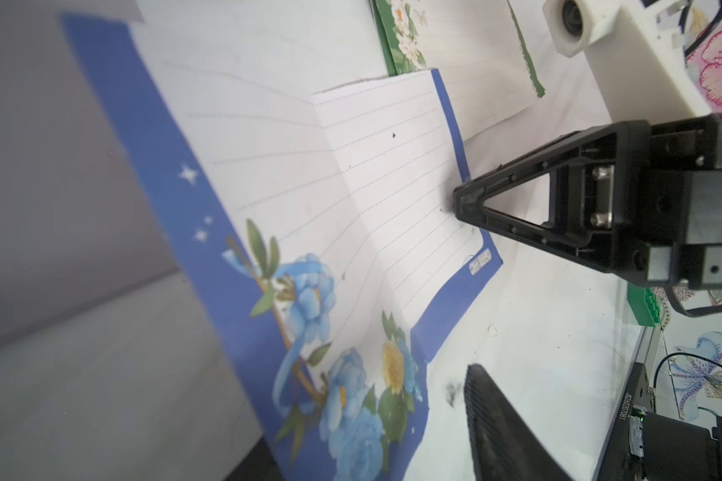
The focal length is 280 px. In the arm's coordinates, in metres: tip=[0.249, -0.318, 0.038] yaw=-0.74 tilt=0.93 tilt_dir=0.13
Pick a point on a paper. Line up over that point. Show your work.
Paper: pixel (449, 19)
Going straight down, the gripper lands at: (356, 364)
Offset right in the image ≈ 0.060 m
Offset up in the image ≈ 0.188 m
Image right, in the arm's axes = (cos(yaw), sin(yaw)) = (cos(-0.74), sin(-0.74)) = (0.738, -0.674)
Image up, in the arm's axes = (-sin(yaw), cos(yaw)) = (0.674, 0.738)
Move = offset right × image right + offset up × image up = 0.060 × (0.738, -0.674) + 0.188 × (0.674, 0.738) = (0.171, 0.098) m
Target = tip + move = (0.249, -0.318) + (0.171, 0.098) = (0.420, -0.220) m
Length of the move = √(0.171² + 0.098²) = 0.197 m
Lined up to begin with (within 0.02 m)? 0.197 ≥ 0.02, so no
